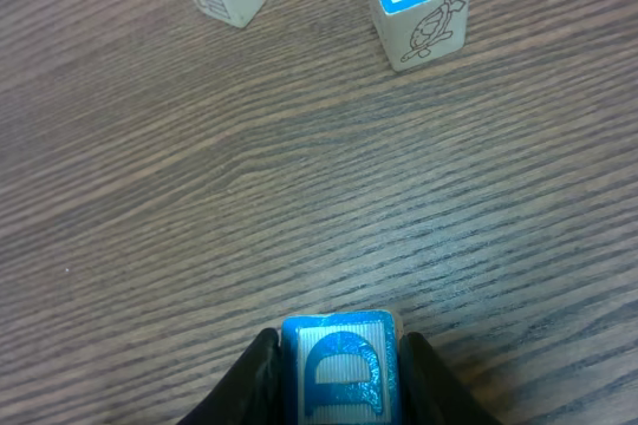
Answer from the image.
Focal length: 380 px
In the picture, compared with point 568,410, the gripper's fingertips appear higher.
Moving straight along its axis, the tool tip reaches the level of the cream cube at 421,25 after 8.0 cm.
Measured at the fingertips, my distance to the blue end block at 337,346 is 1.2 cm.
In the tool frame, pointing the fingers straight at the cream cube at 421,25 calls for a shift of 2.4 cm right and 7.5 cm up.
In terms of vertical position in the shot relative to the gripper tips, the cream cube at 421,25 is further up.
